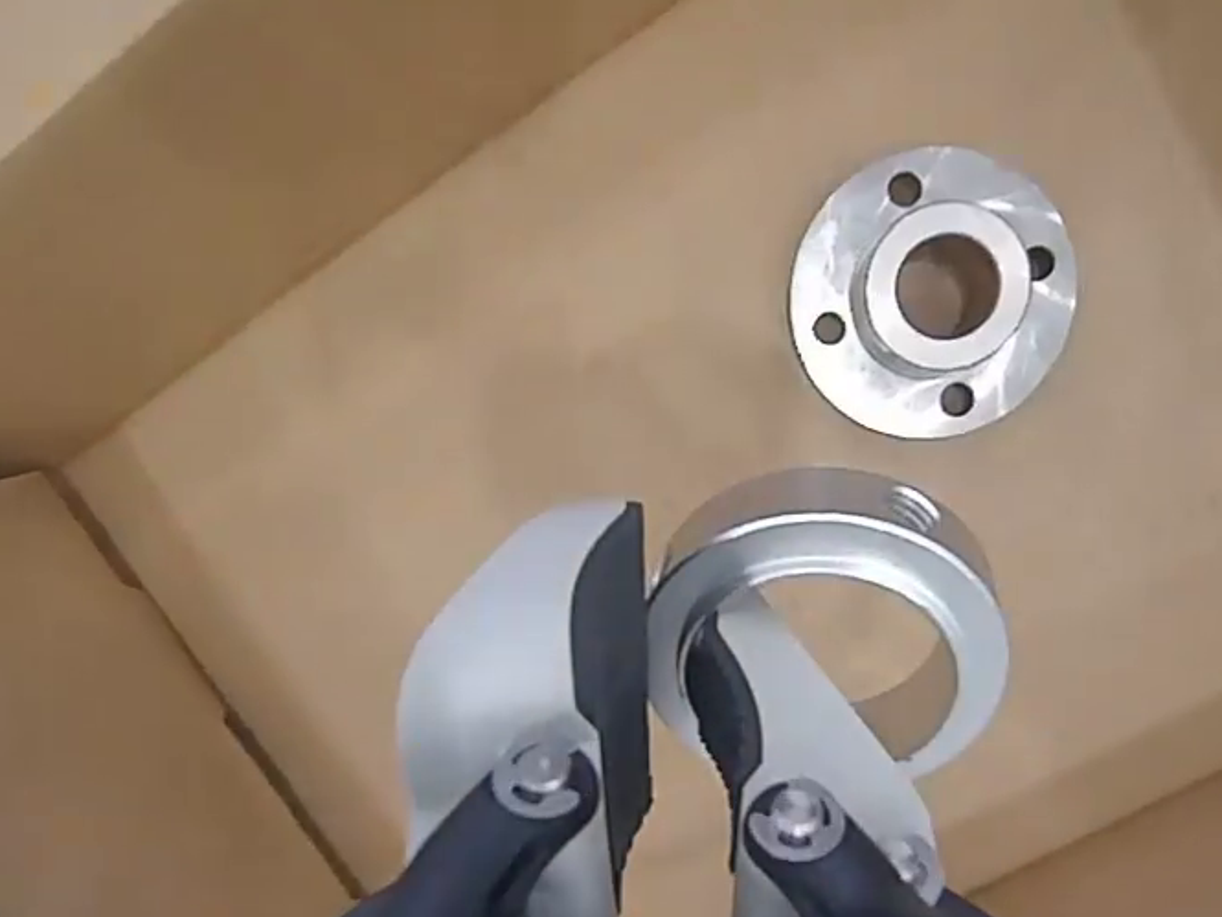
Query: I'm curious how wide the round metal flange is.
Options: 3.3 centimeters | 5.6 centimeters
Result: 5.6 centimeters
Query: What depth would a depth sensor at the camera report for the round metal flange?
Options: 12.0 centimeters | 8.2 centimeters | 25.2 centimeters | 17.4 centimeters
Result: 17.4 centimeters
